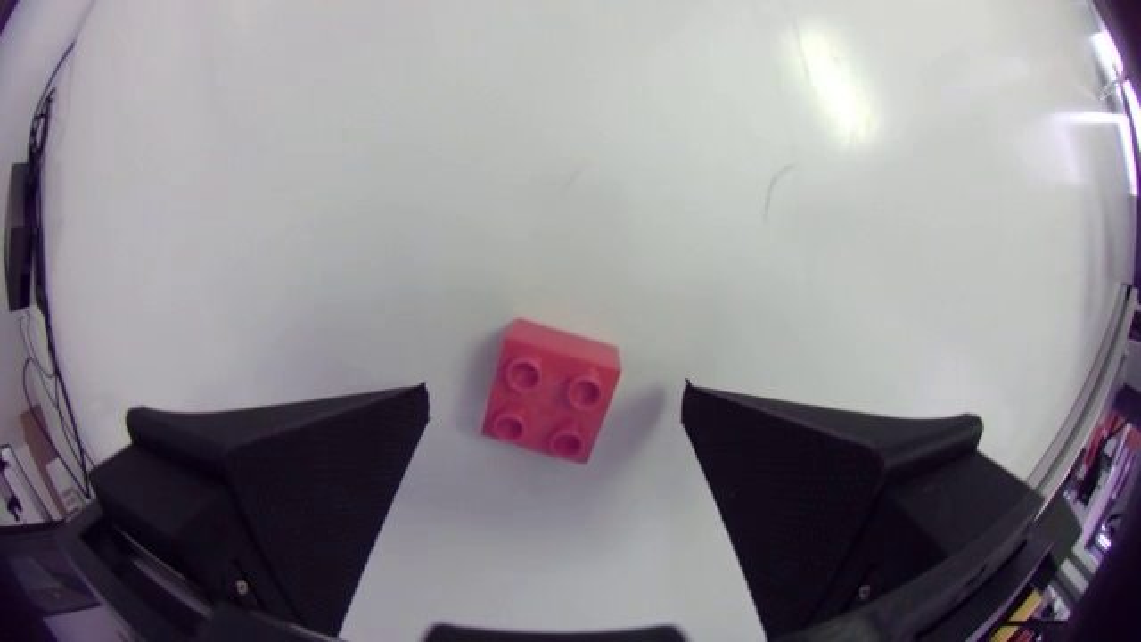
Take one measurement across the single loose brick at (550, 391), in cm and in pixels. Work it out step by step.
Real size ≈ 3.1 cm
Edge pixels: (494, 375), (607, 408)
Size in the image = √((607 - 494)² + (408 - 375)²) = 118 px
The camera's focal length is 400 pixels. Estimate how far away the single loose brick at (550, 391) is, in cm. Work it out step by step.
Distance = focal length × real size / size in the image = 400 × 3.1 / 118 = 10.5 cm
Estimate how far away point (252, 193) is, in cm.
12.3
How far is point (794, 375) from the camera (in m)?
0.12
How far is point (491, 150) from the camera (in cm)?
11.4
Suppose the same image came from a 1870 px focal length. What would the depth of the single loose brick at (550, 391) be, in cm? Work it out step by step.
Distance = focal length × real size / size in the image = 1870 × 3.1 / 118 = 49.1 cm
